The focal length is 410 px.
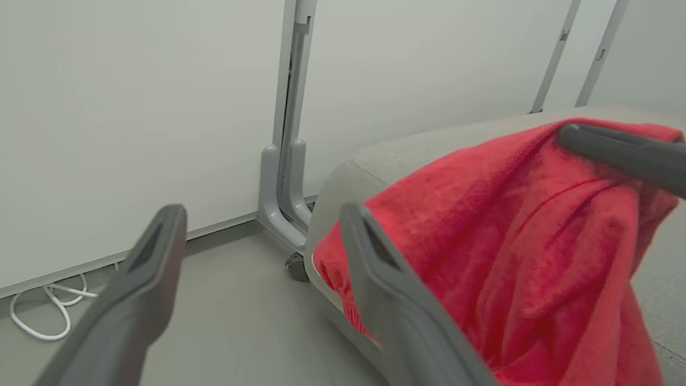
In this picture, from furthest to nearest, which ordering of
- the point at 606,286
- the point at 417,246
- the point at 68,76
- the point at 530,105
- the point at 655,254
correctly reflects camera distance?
the point at 530,105 > the point at 68,76 > the point at 655,254 > the point at 417,246 > the point at 606,286

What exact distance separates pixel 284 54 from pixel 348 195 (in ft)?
1.151

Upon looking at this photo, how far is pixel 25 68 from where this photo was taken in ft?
1.608

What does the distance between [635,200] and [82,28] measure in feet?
2.090

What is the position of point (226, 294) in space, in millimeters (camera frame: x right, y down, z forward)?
(-229, 201, 786)

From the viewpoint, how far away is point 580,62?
1420 mm

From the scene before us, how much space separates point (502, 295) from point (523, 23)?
1.319m

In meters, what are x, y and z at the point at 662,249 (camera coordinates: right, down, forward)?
(0.320, 0.057, 0.458)

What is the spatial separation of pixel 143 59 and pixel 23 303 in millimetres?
500

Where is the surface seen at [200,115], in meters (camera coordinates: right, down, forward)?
(-0.259, -0.141, 0.715)

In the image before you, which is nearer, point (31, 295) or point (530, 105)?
point (31, 295)

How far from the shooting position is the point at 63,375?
0.058 metres

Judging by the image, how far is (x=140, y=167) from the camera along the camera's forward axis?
673mm

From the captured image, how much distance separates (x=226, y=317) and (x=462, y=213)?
0.635m

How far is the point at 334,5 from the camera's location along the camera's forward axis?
0.815m

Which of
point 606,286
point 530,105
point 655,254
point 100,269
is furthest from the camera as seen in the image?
point 530,105

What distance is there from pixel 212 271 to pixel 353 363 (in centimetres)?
34.0

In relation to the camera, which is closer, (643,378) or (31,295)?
(643,378)

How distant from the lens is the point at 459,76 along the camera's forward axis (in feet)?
3.955

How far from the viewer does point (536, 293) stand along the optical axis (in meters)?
0.168

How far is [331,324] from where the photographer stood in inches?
30.55

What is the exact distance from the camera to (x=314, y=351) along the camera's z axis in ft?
2.338

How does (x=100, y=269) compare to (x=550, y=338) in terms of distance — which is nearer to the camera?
(x=550, y=338)
